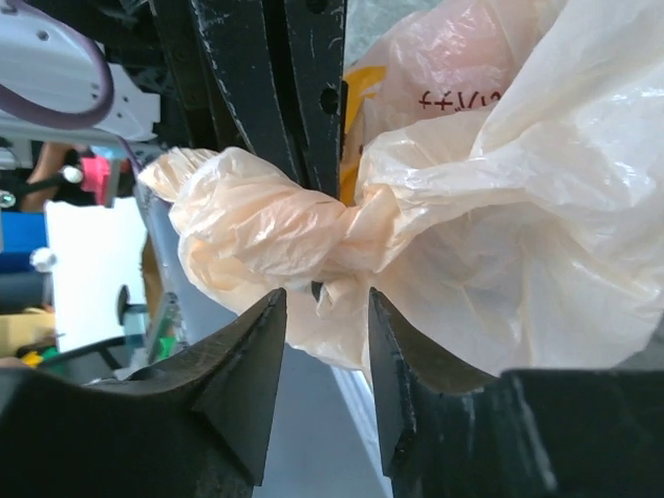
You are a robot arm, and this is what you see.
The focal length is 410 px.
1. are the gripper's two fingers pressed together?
no, they're apart
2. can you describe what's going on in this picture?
a dark two-fingered gripper is reaching toward some thin, crinkled, pale plastic that's bunched up by a black bar with holes in it. there's a grey surface below, and on the left a blurry, cluttered background with a white panel and some colorful items.
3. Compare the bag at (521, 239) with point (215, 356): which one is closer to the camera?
Point (215, 356).
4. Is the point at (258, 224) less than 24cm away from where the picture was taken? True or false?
True.
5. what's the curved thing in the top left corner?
it's a purplish cable or tube that bends around in a loop.
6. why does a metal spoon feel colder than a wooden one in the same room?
metal conducts heat away from your hand faster than wood does, so it feels colder even at the same temperature.
